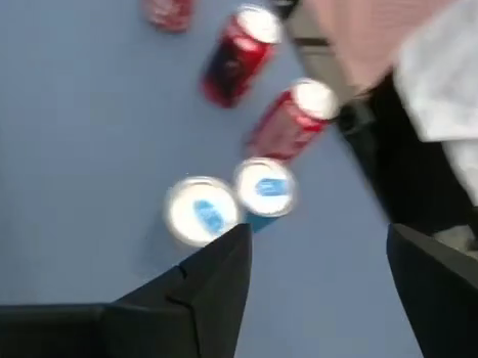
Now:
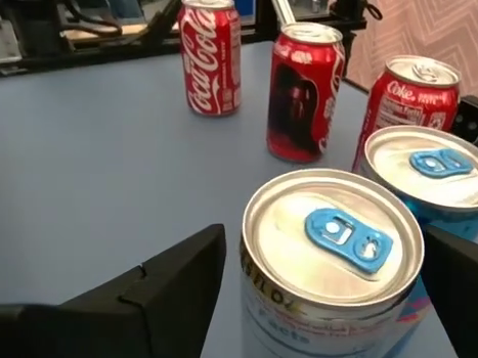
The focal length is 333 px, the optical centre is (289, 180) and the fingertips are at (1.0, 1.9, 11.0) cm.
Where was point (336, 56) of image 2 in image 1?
[267, 52]
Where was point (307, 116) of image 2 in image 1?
[233, 79]
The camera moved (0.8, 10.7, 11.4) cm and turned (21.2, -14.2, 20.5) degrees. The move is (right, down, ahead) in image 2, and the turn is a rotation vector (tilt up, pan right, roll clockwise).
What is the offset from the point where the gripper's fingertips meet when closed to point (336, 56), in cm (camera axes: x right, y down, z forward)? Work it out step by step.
In image 1: (267, 52)
Lens distortion: small
Without the rotation = (267, 52) rotated by (-21.2, 14.2, -20.5) degrees = (328, 179)
Shift in y = 179 - 56 = 123 px
Pixels from centre = 179 - 180 = -1 px
Depth = (focal length · move down - pixels from centre · move ahead) / shift = (333 · 10.7 - (-1) · 11.4) / 123 = (3563.1 - (-11.4)) / 123 = 3574.5 / 123 = 29.1 cm
Right of the camera = (x - centre x) · depth / focal length = (336 - 289) · 29.1 / 333 = 4.1 cm
Down from the camera = (y - centre y) · depth / focal length = (56 - 180) · 29.1 / 333 = -10.8 cm
From the fingertips = (right, down, depth) - fingertips = (4.1, -10.8, 29.1) - (1.0, 1.9, 11.0) = (3.1, -12.7, 18.1) cm
Between the fingers? no
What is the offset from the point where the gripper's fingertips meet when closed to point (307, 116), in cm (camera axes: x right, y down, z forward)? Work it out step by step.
In image 1: (233, 79)
Lens distortion: small
Without the rotation = (233, 79) rotated by (-21.2, 14.2, -20.5) degrees = (307, 214)
Shift in y = 214 - 116 = 98 px
Pixels from centre = 214 - 180 = 34 px
Depth = (focal length · move down - pixels from centre · move ahead) / shift = (333 · 10.7 - 34 · 11.4) / 98 = (3563.1 - 387.6) / 98 = 3175.5 / 98 = 32.4 cm
Right of the camera = (x - centre x) · depth / focal length = (307 - 289) · 32.4 / 333 = 1.8 cm
Down from the camera = (y - centre y) · depth / focal length = (116 - 180) · 32.4 / 333 = -6.2 cm
From the fingertips = (right, down, depth) - fingertips = (1.8, -6.2, 32.4) - (1.0, 1.9, 11.0) = (0.8, -8.1, 21.4) cm
Between the fingers? no
